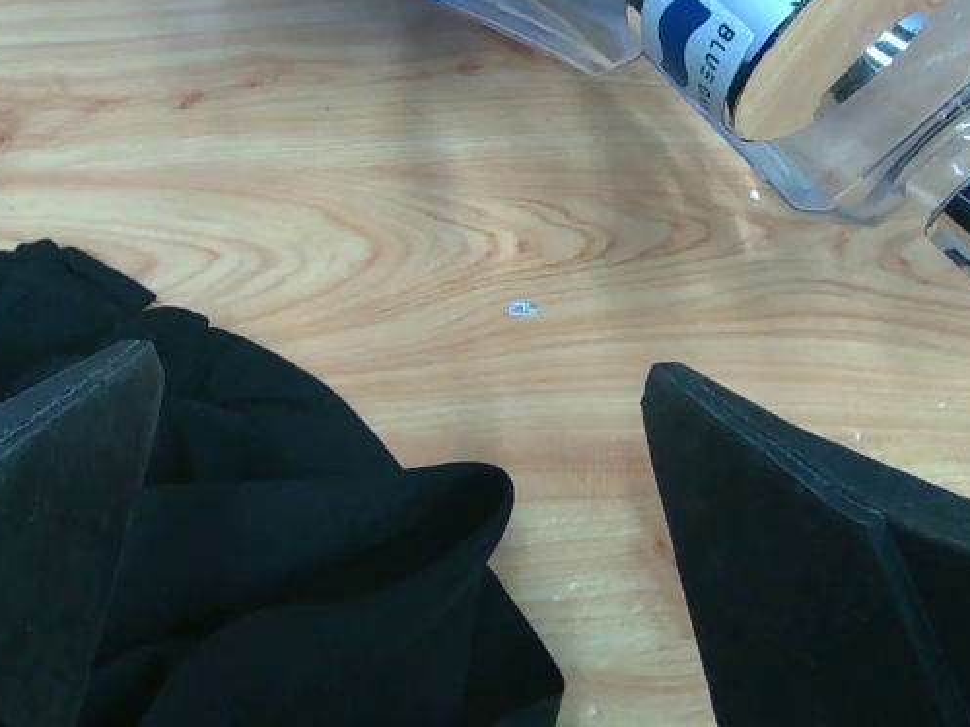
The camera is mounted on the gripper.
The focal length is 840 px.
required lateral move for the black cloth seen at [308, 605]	Left.
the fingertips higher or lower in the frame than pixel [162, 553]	Higher.
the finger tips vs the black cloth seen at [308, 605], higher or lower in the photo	Higher.
